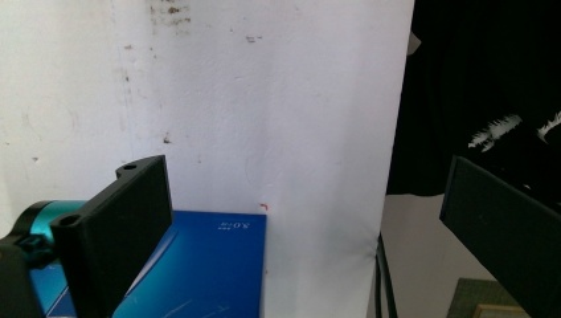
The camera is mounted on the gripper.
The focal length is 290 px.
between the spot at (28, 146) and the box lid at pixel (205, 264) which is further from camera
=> For the spot at (28, 146) versus the box lid at pixel (205, 264), the deeper object is the spot at (28, 146).
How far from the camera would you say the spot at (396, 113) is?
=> Seen from the camera, the spot at (396, 113) lies at a depth of 31.9cm.
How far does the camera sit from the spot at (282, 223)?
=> The spot at (282, 223) lies at roughly 35.7cm from the camera.
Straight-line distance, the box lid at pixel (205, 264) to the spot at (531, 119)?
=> A string stretched from the box lid at pixel (205, 264) to the spot at (531, 119) would measure 38.9cm.
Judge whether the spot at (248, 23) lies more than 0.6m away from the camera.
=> no
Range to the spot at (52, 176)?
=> Relative to the camera, the spot at (52, 176) sits at a depth of 33.2cm.
